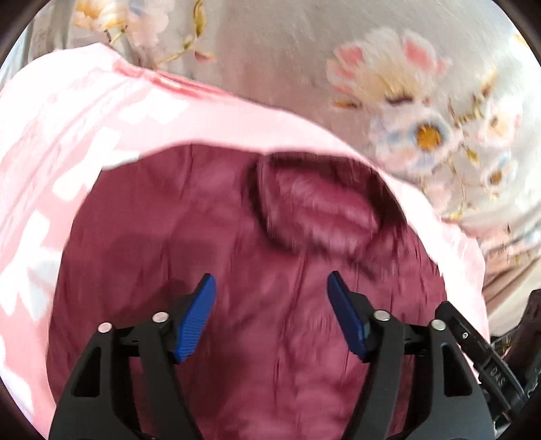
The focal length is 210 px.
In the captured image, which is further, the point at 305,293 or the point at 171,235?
the point at 305,293

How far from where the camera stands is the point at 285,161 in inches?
9.31

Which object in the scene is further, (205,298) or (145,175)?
(145,175)

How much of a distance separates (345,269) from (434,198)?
1.542 ft

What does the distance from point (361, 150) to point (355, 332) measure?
0.423m

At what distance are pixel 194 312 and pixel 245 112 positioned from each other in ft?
1.079

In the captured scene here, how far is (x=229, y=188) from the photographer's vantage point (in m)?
0.217

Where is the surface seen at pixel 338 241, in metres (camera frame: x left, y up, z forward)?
(-0.083, -0.025, 0.244)

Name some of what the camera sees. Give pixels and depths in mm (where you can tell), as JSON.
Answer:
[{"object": "maroon quilted jacket", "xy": [236, 270], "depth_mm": 175}, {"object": "floral bedsheet", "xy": [405, 101], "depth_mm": 264}, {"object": "pink blanket", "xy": [68, 142]}]

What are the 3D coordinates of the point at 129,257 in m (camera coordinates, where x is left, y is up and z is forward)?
(0.115, -0.030, 0.141)

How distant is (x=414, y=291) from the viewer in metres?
0.225

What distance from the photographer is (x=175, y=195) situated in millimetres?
188

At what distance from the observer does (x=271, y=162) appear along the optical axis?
0.725ft

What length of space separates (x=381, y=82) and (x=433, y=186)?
0.343 meters

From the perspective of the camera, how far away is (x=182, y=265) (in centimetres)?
15.7

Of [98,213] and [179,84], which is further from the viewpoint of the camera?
[179,84]

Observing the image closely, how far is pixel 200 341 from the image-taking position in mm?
128

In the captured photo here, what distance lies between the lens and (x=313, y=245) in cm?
22.7
